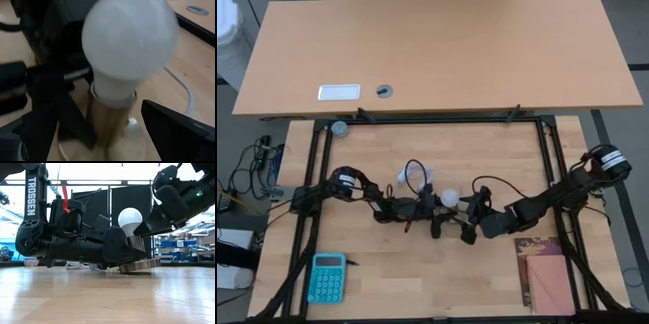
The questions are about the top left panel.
jaw tip to the bulb at [129, 40] distance - 5.4 cm.
